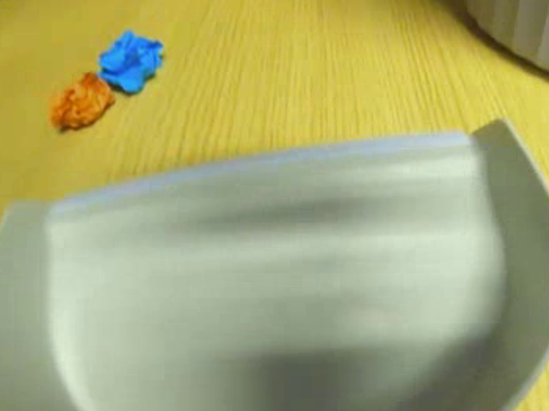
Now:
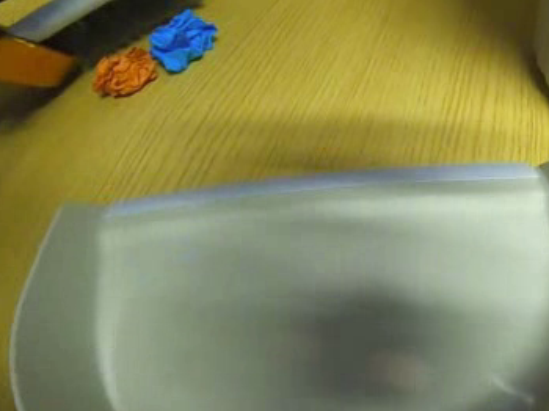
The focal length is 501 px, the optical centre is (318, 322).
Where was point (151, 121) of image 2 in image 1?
[126, 141]
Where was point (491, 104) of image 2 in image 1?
[453, 65]
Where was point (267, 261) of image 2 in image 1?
[327, 230]
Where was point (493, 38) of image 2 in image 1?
[423, 12]
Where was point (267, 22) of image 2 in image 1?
[206, 33]
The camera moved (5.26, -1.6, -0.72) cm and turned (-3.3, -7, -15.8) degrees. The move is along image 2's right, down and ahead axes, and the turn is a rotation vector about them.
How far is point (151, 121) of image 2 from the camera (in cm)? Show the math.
Match in image 1: (126, 141)
Lens distortion: too large to triangulate
Depth by eye ≈ 22.9 cm
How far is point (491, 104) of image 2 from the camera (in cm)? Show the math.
Match in image 1: (453, 65)
Lens distortion: too large to triangulate
Depth by eye ≈ 21.0 cm
